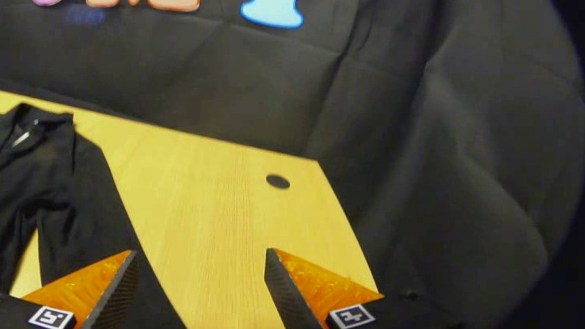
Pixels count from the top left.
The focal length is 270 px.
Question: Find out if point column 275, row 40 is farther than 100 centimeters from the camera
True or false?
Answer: False

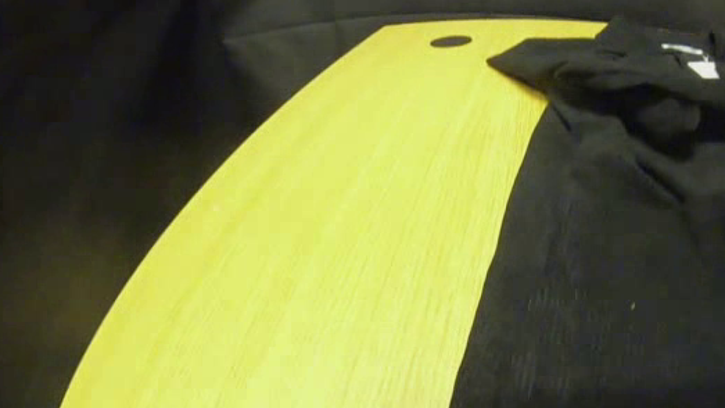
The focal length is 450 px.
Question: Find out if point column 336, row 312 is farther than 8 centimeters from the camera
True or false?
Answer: True

